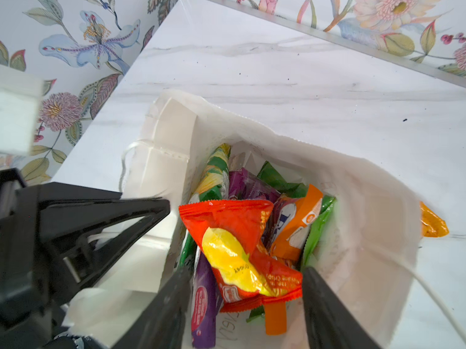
[request] From the camera's view, to catch the red pack located at column 237, row 241 before it topples sideways into the orange packet located at column 433, row 225, put the support on its right or left side?
[reply] Right
[request] To slide the orange packet located at column 433, row 225 toward the red pack located at column 237, row 241, which way do I push it, left or right, from the camera's view?
[reply] Left
[request] Assuming identical actual sizes, which would cover fewer pixels: the red pack located at column 237, row 241 or the orange packet located at column 433, row 225?
[reply] The orange packet
